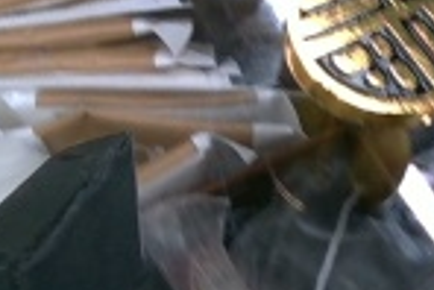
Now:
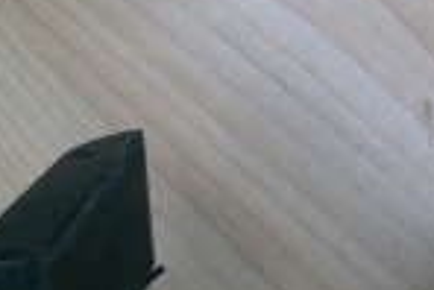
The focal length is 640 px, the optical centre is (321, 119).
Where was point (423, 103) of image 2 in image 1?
out of view
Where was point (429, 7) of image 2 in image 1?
out of view
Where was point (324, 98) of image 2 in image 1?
out of view
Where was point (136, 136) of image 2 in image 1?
on the gripper
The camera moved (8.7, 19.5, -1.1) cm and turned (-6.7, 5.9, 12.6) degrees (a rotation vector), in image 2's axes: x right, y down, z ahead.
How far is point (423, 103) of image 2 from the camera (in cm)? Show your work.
In image 1: out of view, so can't triangulate
Depth ≈ 13.3 cm
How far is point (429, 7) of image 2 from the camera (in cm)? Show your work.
In image 1: out of view, so can't triangulate
Depth ≈ 14.2 cm
